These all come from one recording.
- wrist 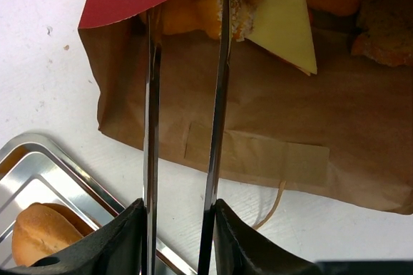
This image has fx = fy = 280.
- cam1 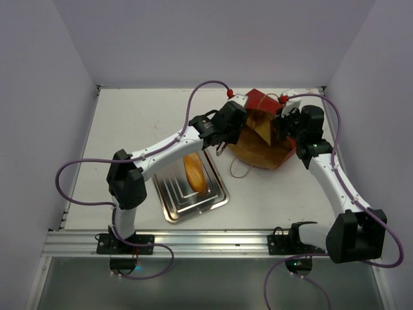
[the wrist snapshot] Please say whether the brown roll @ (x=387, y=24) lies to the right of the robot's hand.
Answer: yes
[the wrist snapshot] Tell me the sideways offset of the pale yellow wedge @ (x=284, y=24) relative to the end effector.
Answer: right: 3.7 inches
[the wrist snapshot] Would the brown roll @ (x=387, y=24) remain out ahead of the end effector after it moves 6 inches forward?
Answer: yes
